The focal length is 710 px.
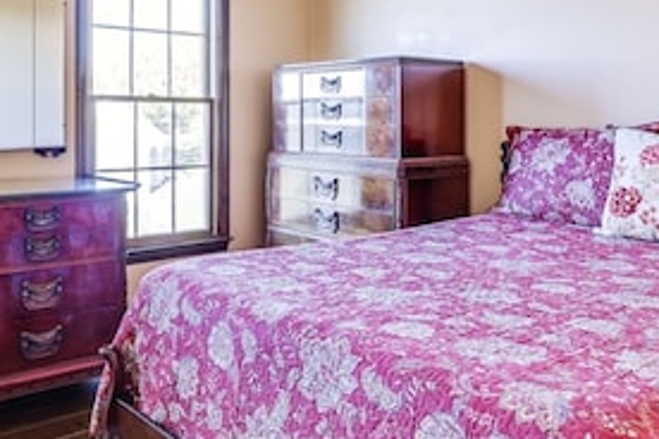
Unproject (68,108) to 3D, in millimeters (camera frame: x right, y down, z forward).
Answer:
(-1331, -560, 3436)

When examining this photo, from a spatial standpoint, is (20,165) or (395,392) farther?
(20,165)

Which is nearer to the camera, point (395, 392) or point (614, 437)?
point (614, 437)

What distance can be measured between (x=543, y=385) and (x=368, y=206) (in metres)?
2.32

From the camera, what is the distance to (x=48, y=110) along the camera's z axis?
335 cm

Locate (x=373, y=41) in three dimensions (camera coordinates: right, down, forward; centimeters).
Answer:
(25, -107, 422)

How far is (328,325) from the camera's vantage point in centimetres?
164

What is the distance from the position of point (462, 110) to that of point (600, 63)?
73cm

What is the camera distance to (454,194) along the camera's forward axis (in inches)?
150

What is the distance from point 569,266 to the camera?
238 centimetres

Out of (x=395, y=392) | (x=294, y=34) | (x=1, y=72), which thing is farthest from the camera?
(x=294, y=34)

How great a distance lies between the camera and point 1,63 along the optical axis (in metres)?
3.15

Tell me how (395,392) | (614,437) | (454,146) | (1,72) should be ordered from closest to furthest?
(614,437) → (395,392) → (1,72) → (454,146)

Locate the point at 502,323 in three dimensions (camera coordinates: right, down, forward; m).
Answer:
(0.37, 0.22, 1.73)

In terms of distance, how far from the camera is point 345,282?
2029 millimetres

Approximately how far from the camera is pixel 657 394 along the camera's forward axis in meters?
1.33

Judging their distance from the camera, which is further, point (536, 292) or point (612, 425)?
point (536, 292)

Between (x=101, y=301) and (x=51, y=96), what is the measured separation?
3.55ft

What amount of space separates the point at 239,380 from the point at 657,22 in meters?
2.41

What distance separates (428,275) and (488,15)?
2005 millimetres

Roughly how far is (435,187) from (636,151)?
3.42 feet

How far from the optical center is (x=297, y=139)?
13.3 feet

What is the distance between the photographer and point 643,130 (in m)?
3.01
